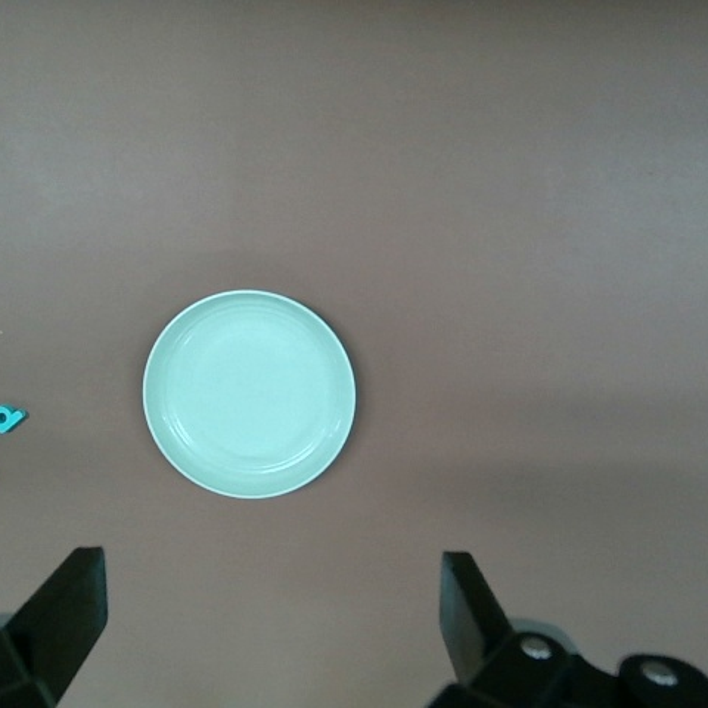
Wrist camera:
> Which way must you shift to be aligned with the green plate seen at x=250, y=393: left or right? Format: JSON
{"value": "left"}
